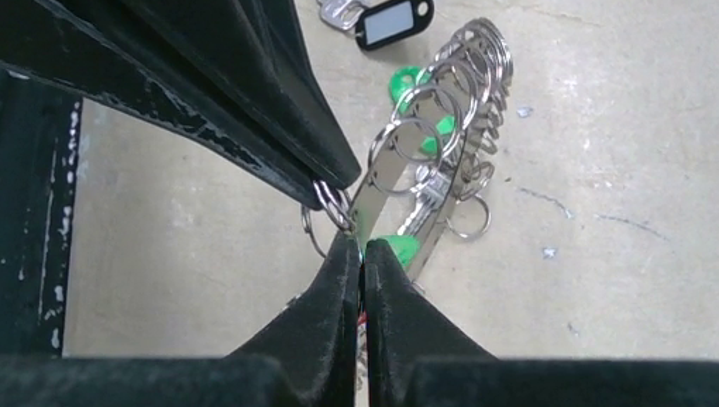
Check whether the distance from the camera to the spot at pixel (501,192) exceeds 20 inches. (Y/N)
N
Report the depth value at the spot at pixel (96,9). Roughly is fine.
Approx. 4 inches
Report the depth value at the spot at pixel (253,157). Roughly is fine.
Approx. 5 inches
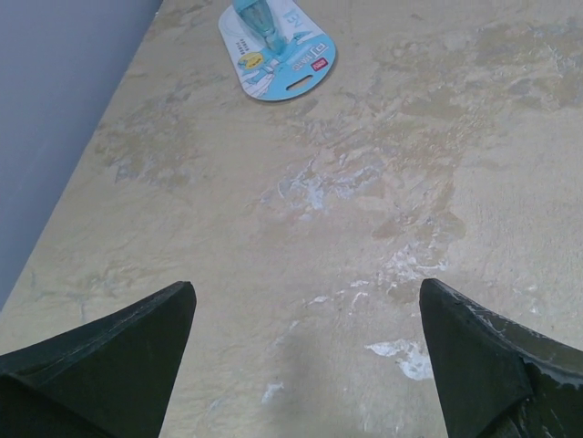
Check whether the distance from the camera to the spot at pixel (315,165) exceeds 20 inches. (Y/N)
N
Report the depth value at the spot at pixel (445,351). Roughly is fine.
Approx. 4 inches
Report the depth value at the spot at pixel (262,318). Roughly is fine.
Approx. 8 inches
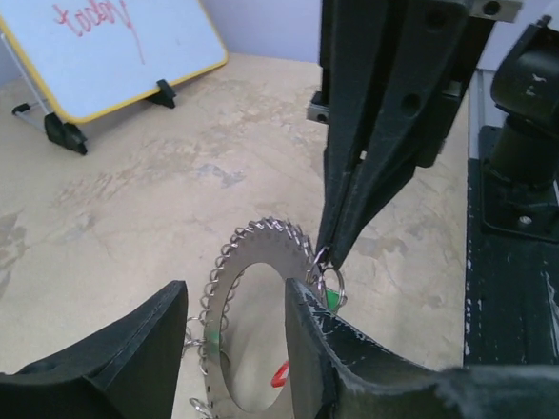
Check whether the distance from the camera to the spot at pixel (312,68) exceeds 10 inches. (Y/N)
Y
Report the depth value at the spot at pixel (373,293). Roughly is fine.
Approx. 13 inches
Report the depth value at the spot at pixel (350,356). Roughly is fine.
Approx. 3 inches
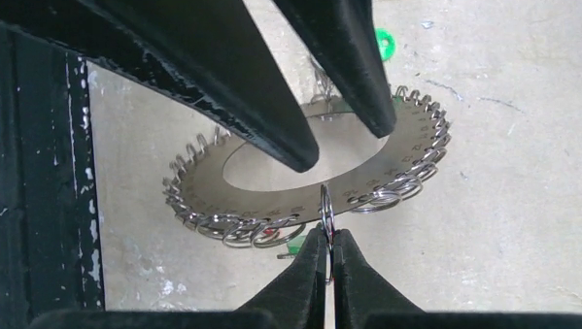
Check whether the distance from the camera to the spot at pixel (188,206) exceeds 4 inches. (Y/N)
Y
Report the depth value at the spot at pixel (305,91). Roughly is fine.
Approx. 11 inches
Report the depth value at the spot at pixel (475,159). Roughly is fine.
Approx. 11 inches
